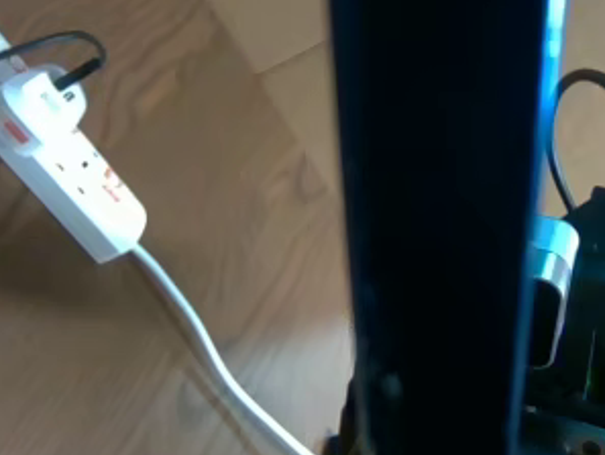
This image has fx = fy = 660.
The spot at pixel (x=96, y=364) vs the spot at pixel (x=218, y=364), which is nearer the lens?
spot at pixel (x=96, y=364)
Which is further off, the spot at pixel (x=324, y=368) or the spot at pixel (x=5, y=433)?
spot at pixel (x=324, y=368)
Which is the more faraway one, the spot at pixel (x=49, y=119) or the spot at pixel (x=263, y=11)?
spot at pixel (x=263, y=11)
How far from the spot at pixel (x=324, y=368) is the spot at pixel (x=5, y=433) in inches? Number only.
16.1
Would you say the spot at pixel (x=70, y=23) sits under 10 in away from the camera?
no
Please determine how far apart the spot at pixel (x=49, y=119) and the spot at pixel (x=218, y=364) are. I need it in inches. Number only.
10.0
